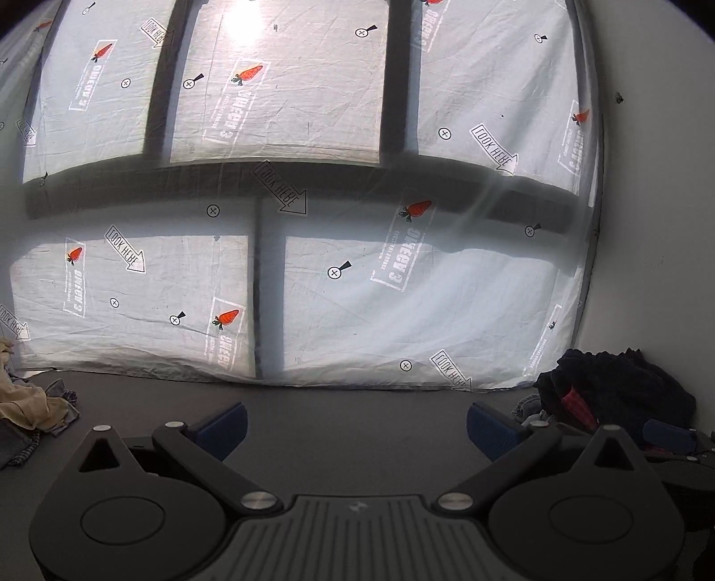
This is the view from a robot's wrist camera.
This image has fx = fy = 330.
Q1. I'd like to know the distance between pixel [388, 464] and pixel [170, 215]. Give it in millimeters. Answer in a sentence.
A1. Taking depth into account, pixel [388, 464] and pixel [170, 215] are 688 millimeters apart.

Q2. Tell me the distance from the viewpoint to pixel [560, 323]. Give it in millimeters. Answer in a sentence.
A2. Seen from the camera, pixel [560, 323] lies at a depth of 802 millimeters.

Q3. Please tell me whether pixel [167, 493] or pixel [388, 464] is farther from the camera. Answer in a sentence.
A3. Of pixel [167, 493] and pixel [388, 464], the camera is farther from pixel [388, 464].

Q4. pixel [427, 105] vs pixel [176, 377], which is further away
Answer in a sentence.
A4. Of pixel [427, 105] and pixel [176, 377], the camera is farther from pixel [176, 377].

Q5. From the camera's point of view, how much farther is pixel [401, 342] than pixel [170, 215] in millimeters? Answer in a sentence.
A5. How much farther pixel [401, 342] is than pixel [170, 215] from the camera: 180 millimeters.

